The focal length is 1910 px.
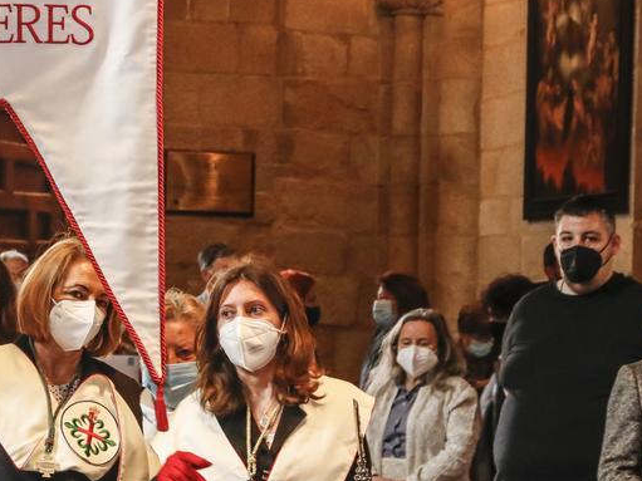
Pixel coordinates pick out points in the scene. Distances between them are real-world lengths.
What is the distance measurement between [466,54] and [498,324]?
5797 millimetres

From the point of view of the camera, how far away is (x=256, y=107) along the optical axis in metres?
14.9

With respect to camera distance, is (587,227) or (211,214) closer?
(587,227)

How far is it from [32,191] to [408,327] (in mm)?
7401

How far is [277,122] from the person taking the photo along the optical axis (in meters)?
15.0

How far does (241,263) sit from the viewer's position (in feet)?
14.2

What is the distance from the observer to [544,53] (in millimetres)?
13248

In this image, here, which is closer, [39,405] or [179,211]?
[39,405]

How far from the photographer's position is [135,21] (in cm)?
316

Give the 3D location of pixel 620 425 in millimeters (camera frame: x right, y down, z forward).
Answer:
(826, 510, 5357)

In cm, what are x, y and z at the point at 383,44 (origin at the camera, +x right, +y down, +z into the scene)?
(50, -157, 1529)

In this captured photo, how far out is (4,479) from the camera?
402 centimetres

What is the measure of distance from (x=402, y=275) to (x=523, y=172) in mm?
4279

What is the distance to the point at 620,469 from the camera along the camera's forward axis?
535 centimetres

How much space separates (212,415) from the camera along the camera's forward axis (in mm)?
4147

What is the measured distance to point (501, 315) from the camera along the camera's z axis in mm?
9177

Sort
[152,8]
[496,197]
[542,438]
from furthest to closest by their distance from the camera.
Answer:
[496,197]
[542,438]
[152,8]

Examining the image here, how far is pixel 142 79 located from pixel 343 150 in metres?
12.1

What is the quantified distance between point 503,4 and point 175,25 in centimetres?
253

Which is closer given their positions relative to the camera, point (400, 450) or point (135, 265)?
point (135, 265)

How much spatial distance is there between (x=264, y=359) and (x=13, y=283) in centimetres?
193

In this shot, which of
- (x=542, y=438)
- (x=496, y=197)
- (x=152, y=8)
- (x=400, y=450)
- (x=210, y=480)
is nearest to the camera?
(x=152, y=8)

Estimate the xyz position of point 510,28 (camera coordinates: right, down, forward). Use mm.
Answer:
(1388, -1556, 14063)
